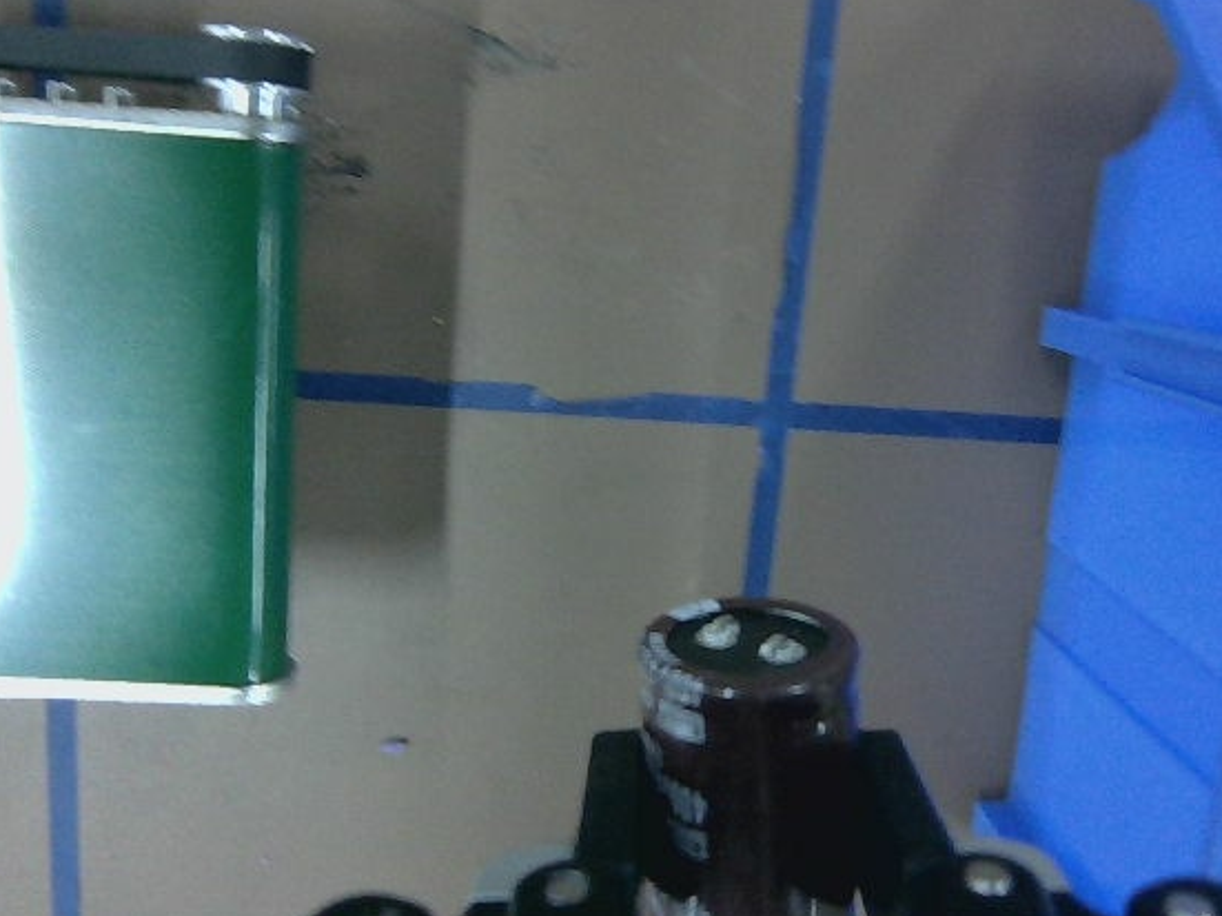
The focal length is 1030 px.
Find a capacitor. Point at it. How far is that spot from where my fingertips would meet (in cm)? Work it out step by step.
Where the fingertips would meet: pixel (745, 793), depth: about 16.0 cm
Capacitor: pixel (748, 679), depth: about 12.8 cm
Ahead = object depth - fingertip depth = 12.8 - 16.0 = -3.2 cm
Right of the fingertips: about -0.2 cm
Down from the fingertips: about -2.6 cm
Distance = sqrt(ahead^2 + right^2 + down^2) = sqrt((-3.2)^2 + (-0.2)^2 + (-2.6)^2) = 4.1 cm
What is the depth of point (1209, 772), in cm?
27.9
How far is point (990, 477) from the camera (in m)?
0.366
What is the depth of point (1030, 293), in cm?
35.4
